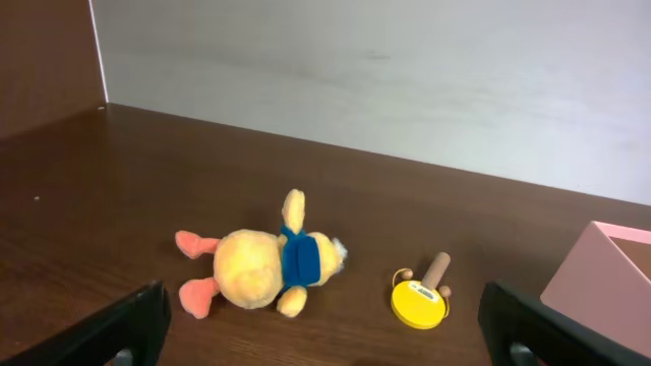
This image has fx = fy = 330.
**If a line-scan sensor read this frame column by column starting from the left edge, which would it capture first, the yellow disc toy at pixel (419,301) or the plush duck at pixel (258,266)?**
the plush duck

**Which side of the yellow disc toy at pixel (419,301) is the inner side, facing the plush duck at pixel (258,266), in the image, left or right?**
left

